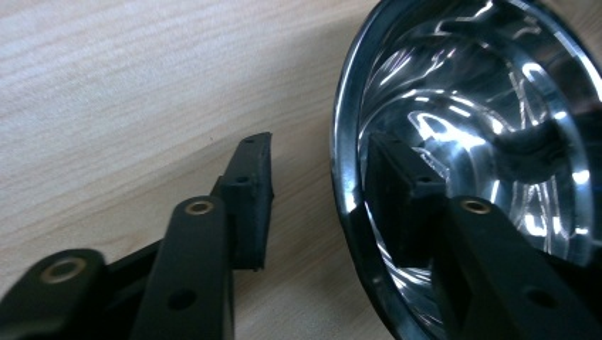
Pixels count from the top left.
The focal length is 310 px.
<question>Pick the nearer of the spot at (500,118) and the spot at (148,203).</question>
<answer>The spot at (148,203).</answer>
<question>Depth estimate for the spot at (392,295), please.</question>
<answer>0.076 meters.</answer>
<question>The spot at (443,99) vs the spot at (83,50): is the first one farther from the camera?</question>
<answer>Yes.</answer>
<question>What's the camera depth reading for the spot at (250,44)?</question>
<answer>0.119 meters.</answer>
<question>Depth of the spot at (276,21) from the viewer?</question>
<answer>0.124 meters.</answer>
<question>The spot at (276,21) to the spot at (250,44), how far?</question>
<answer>0.016 meters.</answer>
